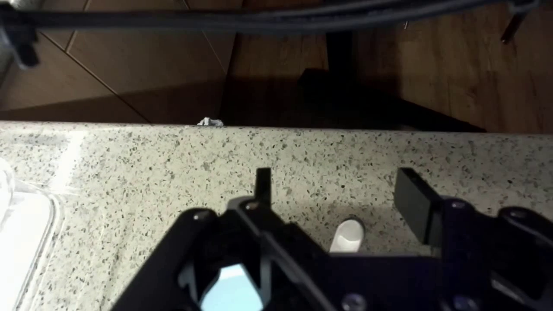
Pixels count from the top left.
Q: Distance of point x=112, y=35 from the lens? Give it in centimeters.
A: 65.7 centimeters.
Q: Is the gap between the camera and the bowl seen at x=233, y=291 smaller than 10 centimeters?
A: No.
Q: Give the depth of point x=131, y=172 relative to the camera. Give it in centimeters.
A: 30.5 centimeters.
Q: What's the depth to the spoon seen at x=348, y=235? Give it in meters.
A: 0.235 meters.
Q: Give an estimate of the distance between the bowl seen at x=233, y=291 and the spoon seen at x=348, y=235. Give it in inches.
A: 3.7 inches.
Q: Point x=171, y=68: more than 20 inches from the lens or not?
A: Yes.
